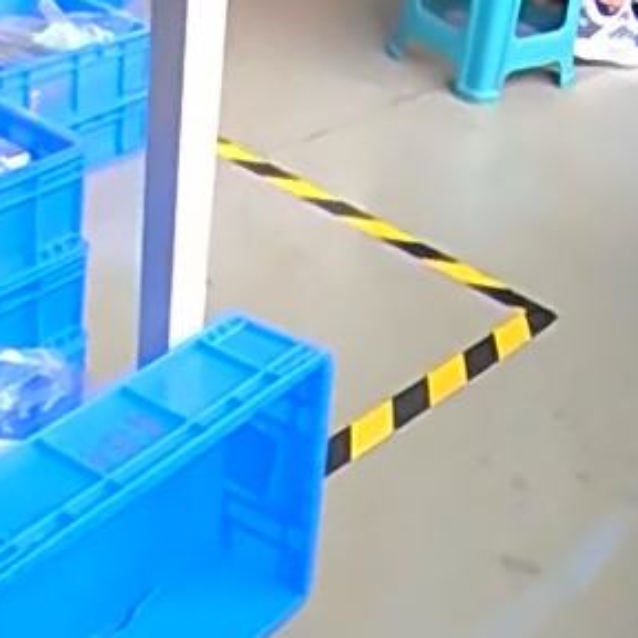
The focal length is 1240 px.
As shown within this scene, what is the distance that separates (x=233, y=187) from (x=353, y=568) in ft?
2.495

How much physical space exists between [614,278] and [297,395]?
777mm

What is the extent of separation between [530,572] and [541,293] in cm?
53.0

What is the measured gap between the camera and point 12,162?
1050 mm

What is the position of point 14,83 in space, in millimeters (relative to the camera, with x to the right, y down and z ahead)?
(-400, -310, 1623)

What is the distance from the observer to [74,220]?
3.589 feet

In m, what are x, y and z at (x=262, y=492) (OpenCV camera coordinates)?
(-0.053, 0.164, 1.173)

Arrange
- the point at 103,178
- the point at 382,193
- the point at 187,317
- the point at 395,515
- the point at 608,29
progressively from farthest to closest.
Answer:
the point at 608,29, the point at 382,193, the point at 103,178, the point at 395,515, the point at 187,317

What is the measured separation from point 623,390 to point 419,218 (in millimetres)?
714

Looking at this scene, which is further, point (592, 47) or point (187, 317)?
point (592, 47)

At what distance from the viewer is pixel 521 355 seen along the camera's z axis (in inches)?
63.83

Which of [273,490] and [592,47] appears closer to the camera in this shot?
[273,490]

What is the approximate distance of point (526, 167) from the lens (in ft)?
7.527

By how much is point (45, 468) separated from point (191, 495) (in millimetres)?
276

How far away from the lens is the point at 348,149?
2.058 metres

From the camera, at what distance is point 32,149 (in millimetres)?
1072

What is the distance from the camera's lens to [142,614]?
1.166 m

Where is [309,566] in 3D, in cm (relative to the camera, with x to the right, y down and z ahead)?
(-0.9, 23.6, 118.9)

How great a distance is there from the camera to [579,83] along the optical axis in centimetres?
237.2

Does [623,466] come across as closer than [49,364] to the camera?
No

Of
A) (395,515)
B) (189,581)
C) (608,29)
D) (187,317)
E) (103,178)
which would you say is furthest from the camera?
(608,29)

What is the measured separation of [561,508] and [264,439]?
0.417 m

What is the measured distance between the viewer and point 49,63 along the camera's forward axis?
1.658 m
